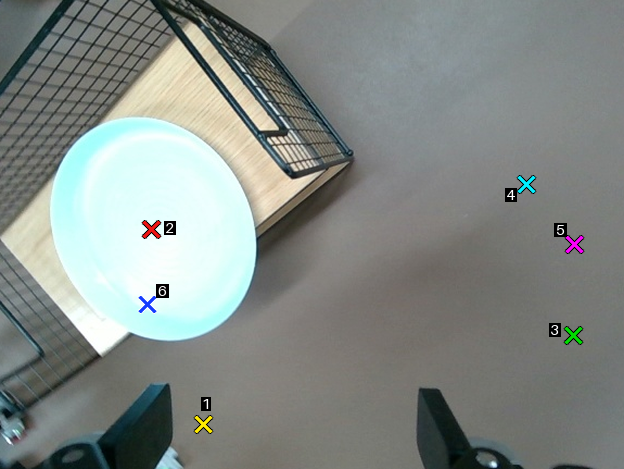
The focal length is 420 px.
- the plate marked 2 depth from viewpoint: 367 mm
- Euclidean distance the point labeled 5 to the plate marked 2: 428 mm
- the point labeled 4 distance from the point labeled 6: 400 mm
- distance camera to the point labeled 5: 440 mm
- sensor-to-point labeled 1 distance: 616 mm
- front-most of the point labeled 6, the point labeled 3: the point labeled 6
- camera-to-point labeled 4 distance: 439 mm
